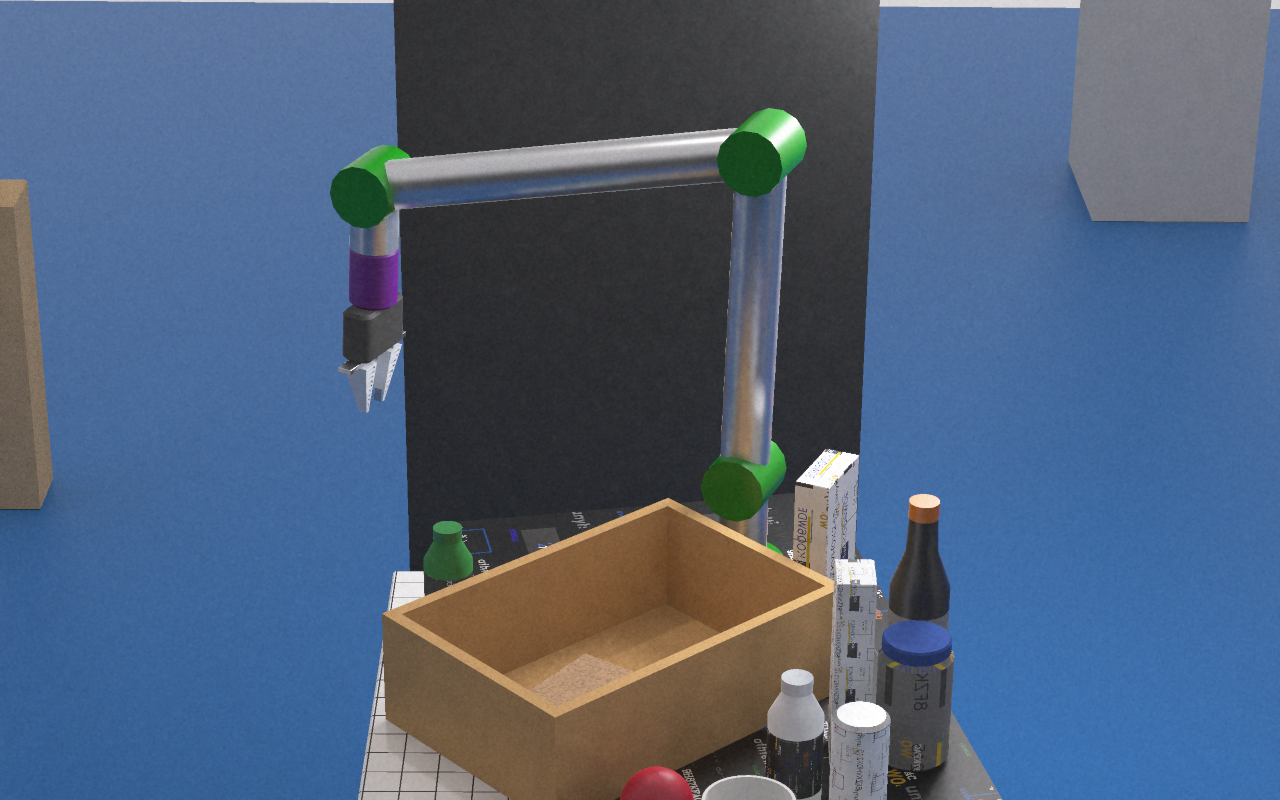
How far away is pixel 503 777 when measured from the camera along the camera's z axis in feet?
9.005

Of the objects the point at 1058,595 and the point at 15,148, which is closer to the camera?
the point at 1058,595

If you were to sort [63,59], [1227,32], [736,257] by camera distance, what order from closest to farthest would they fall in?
[736,257] → [1227,32] → [63,59]

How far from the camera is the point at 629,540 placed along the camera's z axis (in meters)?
3.017

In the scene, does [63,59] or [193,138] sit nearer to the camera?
[193,138]

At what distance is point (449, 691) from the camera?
2774 millimetres

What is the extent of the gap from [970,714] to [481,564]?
1274mm

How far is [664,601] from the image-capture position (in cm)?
308.7

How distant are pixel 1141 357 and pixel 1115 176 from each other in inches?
27.48

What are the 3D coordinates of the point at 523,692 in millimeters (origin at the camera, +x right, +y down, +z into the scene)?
(-108, 272, 2692)

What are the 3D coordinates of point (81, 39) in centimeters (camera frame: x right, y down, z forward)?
(-136.8, -88.3, 708.7)

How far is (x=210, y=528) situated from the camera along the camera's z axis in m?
4.742

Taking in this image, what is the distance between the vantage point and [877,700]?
2.789 metres

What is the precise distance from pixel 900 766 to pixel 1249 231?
342.6cm

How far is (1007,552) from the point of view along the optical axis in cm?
468.9

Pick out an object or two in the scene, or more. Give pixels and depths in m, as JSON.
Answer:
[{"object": "bottle", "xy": [796, 737], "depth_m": 2.694}, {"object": "jar", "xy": [916, 693], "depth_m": 2.751}]

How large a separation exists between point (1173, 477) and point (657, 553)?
208.9 cm

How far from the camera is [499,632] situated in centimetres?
292.8
